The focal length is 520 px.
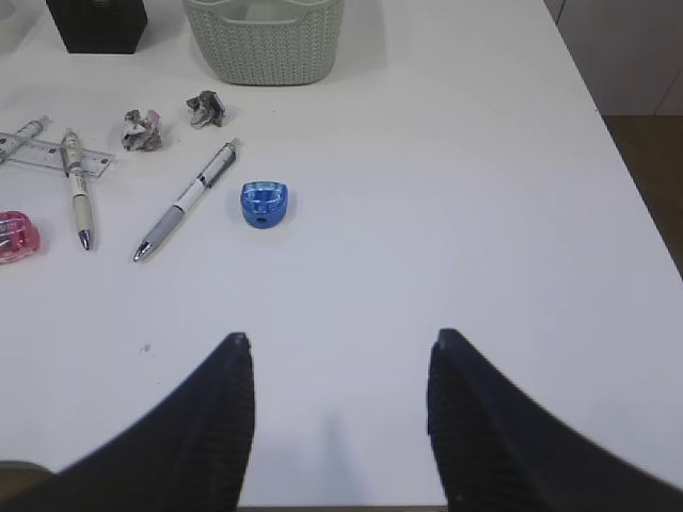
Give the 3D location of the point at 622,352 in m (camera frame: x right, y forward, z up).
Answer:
(0.190, 0.359, -0.080)

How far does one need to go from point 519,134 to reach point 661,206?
109.3cm

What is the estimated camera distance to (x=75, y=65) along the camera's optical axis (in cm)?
55.9

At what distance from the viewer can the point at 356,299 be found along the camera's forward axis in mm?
383

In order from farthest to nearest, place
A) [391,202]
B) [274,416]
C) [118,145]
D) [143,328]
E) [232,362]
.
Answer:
[118,145] → [391,202] → [143,328] → [274,416] → [232,362]

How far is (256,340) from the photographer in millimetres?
362

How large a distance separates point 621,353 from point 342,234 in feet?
0.708

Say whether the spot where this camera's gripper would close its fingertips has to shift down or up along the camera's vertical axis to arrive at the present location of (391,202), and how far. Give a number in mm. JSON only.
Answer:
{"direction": "up", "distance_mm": 54}

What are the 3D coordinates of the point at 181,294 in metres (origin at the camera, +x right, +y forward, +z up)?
(-0.118, 0.384, -0.044)

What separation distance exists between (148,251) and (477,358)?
34.7cm

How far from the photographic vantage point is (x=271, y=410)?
1.093ft

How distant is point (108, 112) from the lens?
512 mm

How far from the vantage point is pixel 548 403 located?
33.7 cm

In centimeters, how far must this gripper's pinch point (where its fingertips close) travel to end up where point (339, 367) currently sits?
23.8

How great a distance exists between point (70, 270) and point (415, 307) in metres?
0.259

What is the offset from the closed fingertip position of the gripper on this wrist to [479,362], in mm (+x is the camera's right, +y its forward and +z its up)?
(27, -21, 1)

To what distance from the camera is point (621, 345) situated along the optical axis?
36.2cm

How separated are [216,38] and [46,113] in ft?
0.595

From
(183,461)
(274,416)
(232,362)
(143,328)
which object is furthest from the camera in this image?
(143,328)

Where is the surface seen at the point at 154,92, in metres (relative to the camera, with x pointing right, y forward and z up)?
(-0.191, 0.534, 0.145)

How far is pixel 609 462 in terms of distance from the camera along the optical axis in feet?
0.230

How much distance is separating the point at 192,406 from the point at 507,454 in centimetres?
4.8

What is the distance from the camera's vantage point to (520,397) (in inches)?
3.48

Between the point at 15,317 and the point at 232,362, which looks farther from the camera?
the point at 15,317

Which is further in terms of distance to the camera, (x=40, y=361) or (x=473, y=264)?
(x=473, y=264)

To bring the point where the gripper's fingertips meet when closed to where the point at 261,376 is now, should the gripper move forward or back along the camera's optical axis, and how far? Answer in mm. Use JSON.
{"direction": "forward", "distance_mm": 226}

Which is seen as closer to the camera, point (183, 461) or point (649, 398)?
point (183, 461)
